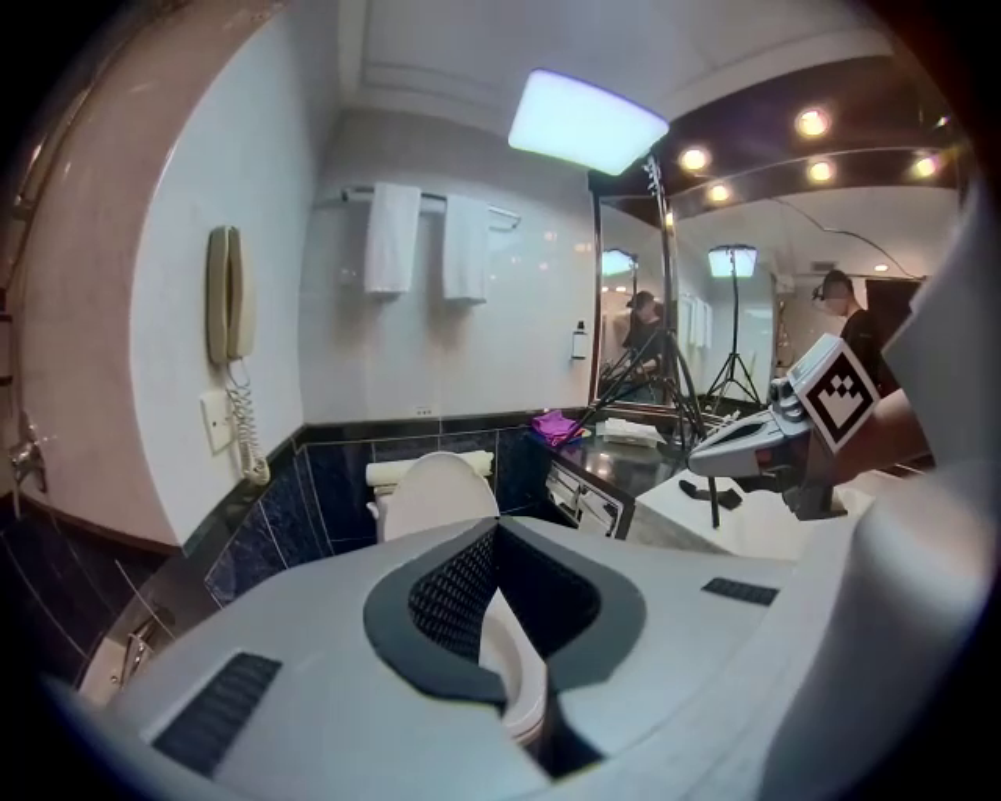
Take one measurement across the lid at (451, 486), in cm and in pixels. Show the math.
Actual size ≈ 27.4 cm
Endpoints: (391, 501), (484, 479)
Size in the image = √((484 − 391)² + (501 − 479)²) = 96 px
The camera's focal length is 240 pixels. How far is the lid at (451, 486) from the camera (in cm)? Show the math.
Depth = focal length × actual size / size in the image = 240 × 27.4 / 96 = 68.5 cm
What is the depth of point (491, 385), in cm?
87.7
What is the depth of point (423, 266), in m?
0.70
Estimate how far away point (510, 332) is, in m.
0.87
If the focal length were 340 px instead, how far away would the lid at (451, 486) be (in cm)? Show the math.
Depth = focal length × actual size / size in the image = 340 × 27.4 / 96 = 97.0 cm
